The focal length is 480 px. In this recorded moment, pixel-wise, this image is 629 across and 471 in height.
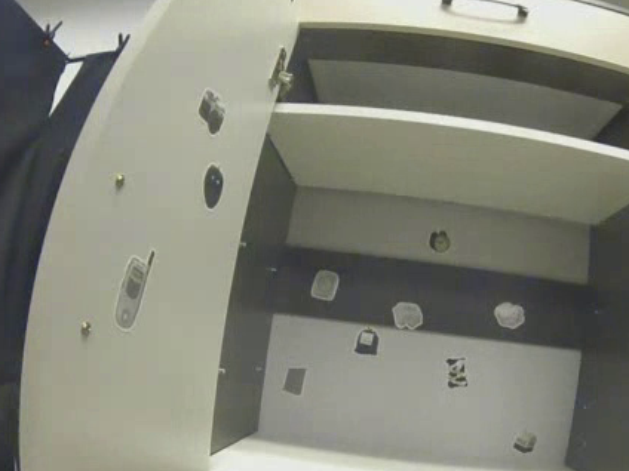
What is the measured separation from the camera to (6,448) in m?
0.761

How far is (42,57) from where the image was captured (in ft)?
3.363

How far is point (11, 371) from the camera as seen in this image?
83.4 centimetres

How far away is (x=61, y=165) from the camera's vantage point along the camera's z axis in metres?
1.025

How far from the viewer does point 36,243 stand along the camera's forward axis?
94.4 centimetres

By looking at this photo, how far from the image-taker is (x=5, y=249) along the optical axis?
0.887m
